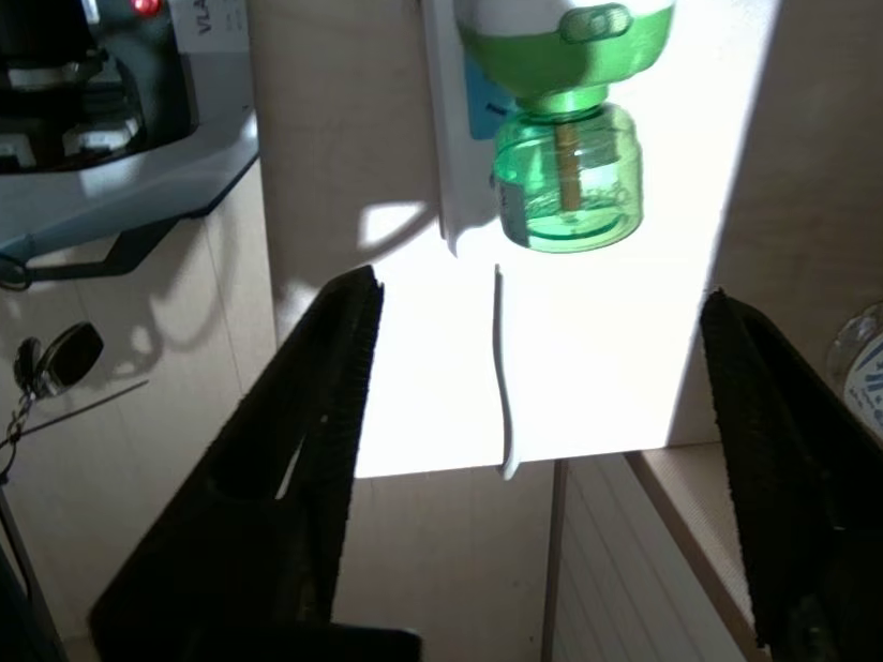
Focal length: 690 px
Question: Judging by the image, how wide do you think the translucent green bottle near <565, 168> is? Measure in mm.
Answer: 42 mm

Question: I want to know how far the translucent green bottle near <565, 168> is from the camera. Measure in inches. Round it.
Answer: 8 in

